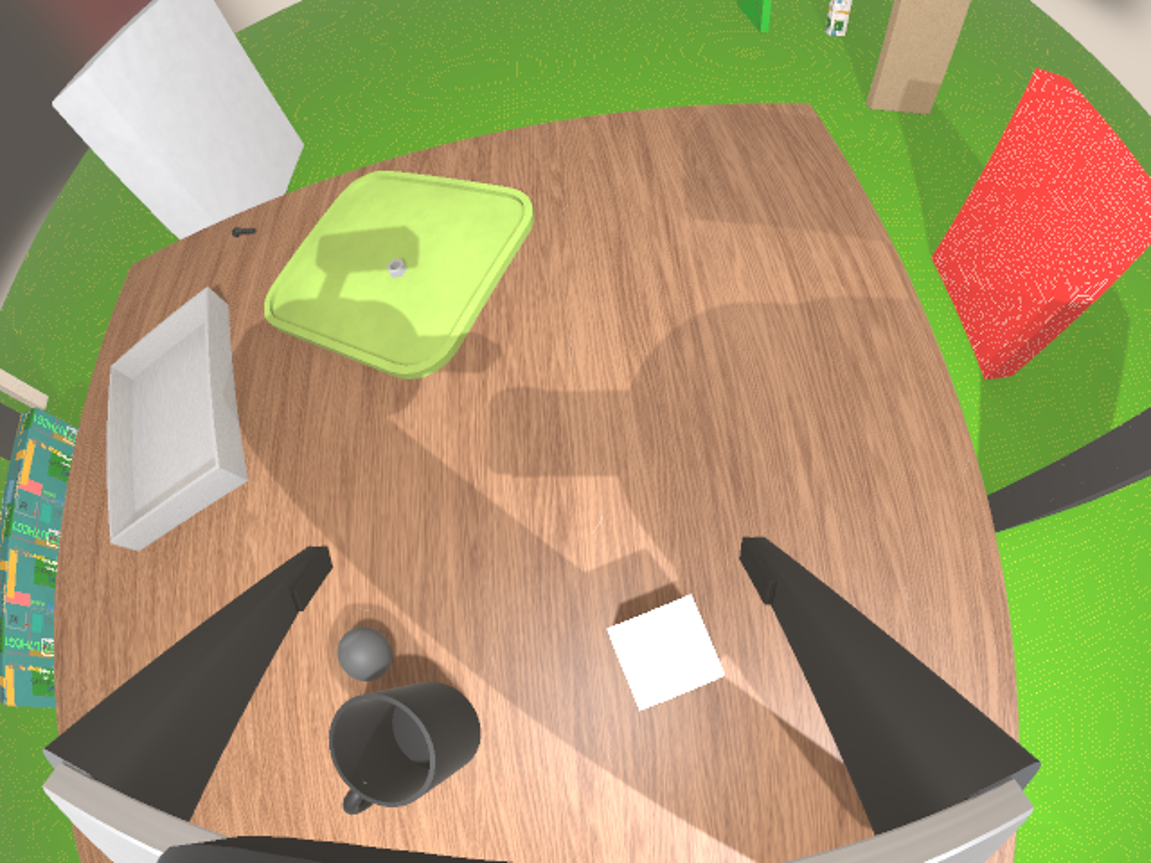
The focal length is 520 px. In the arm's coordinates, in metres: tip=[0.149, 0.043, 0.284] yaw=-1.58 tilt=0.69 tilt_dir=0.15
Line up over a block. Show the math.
Block: pixel (666, 653)
Spot straight below the gripper: (606, 599)
Error right in the picture ≈ 0.036 m
Error up in the picture ≈ -0.036 m
Picture right, in the arm's axes = (cos(yaw), sin(yaw)) = (cos(-1.58), sin(-1.58)) = (-0.009, -1.000)
Picture up, in the arm's axes = (-sin(yaw), cos(yaw)) = (1.000, -0.009)
Move = error right × picture right + error up × picture up = 0.036 × (-0.009, -1.000) + (-0.036) × (1.000, -0.009) = (-0.036, -0.036) m
Target = tip + move = (0.149, 0.043) + (-0.036, -0.036) = (0.113, 0.007) m
Length of the move = √((-0.036)² + (-0.036)²) = 0.051 m
Lined up already (within 0.02 m)? 0.051 ≥ 0.02, so no
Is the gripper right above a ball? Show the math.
Ball: pixel (364, 653)
Spot straight below the gripper: (606, 599)
Error right in the picture ≈ -0.160 m
Error up in the picture ≈ -0.039 m
Picture right, in the arm's axes = (cos(yaw), sin(yaw)) = (cos(-1.58), sin(-1.58)) = (-0.009, -1.000)
Picture up, in the arm's axes = (-sin(yaw), cos(yaw)) = (1.000, -0.009)
Move = error right × picture right + error up × picture up = -0.160 × (-0.009, -1.000) + (-0.039) × (1.000, -0.009) = (-0.038, 0.160) m
Target = tip + move = (0.149, 0.043) + (-0.038, 0.160) = (0.111, 0.203) m
Length of the move = √((-0.038)² + 0.160²) = 0.164 m
Lined up (within 0.02 m)? 0.164 ≥ 0.02, so no
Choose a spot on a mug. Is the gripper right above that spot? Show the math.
Mug: pixel (398, 747)
Spot straight below the gripper: (606, 599)
Error right in the picture ≈ -0.151 m
Error up in the picture ≈ -0.110 m
Picture right, in the arm's axes = (cos(yaw), sin(yaw)) = (cos(-1.58), sin(-1.58)) = (-0.009, -1.000)
Picture up, in the arm's axes = (-sin(yaw), cos(yaw)) = (1.000, -0.009)
Move = error right × picture right + error up × picture up = -0.151 × (-0.009, -1.000) + (-0.110) × (1.000, -0.009) = (-0.109, 0.152) m
Target = tip + move = (0.149, 0.043) + (-0.109, 0.152) = (0.040, 0.195) m
Length of the move = √((-0.109)² + 0.152²) = 0.187 m
Lined up (within 0.02 m)? 0.187 ≥ 0.02, so no
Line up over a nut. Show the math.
Nut: pixel (396, 265)
Spot straight below the gripper: (606, 599)
Error right in the picture ≈ -0.184 m
Error up in the picture ≈ 0.303 m
Picture right, in the arm's axes = (cos(yaw), sin(yaw)) = (cos(-1.58), sin(-1.58)) = (-0.009, -1.000)
Picture up, in the arm's axes = (-sin(yaw), cos(yaw)) = (1.000, -0.009)
Move = error right × picture right + error up × picture up = -0.184 × (-0.009, -1.000) + 0.303 × (1.000, -0.009) = (0.305, 0.181) m
Target = tip + move = (0.149, 0.043) + (0.305, 0.181) = (0.454, 0.224) m
Length of the move = √(0.305² + 0.181²) = 0.355 m
Lined up already (within 0.02 m)? 0.355 ≥ 0.02, so no
